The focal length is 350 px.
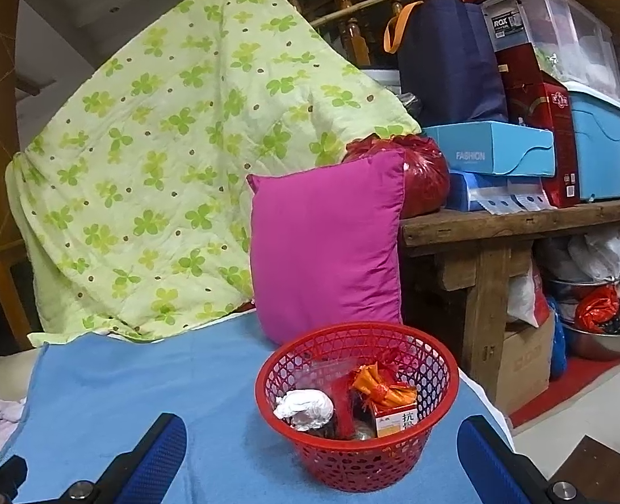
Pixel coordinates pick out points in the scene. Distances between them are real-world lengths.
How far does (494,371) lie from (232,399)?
621 mm

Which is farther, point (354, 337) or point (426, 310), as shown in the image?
point (426, 310)

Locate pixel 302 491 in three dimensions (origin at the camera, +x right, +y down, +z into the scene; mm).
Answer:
(-11, 297, 363)

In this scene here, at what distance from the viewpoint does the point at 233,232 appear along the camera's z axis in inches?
47.13

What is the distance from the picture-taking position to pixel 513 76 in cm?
69.2

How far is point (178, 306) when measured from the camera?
1078mm

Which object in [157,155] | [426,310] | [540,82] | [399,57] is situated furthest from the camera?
[157,155]

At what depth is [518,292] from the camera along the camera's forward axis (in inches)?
30.29

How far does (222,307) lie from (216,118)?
692mm

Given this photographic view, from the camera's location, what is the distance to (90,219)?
3.653 feet

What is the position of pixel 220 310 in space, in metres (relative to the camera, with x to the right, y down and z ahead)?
(-0.292, 0.183, 1.095)

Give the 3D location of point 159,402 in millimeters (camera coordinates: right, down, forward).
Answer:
(-307, 289, 609)

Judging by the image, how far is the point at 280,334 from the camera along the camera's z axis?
27.89 inches

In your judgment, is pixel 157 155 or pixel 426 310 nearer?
pixel 426 310

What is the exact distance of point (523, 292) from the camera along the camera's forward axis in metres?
0.772

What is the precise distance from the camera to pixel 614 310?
89.1 centimetres

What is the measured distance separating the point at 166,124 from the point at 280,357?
42.43 inches

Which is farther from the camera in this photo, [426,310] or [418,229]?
[426,310]

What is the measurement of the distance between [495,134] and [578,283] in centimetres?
79.1

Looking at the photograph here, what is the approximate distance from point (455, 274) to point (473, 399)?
26.1 cm

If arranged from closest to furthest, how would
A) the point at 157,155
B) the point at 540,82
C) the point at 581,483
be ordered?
the point at 581,483 < the point at 540,82 < the point at 157,155

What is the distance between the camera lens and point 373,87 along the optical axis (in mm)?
835

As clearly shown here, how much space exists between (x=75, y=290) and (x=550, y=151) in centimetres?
155.3
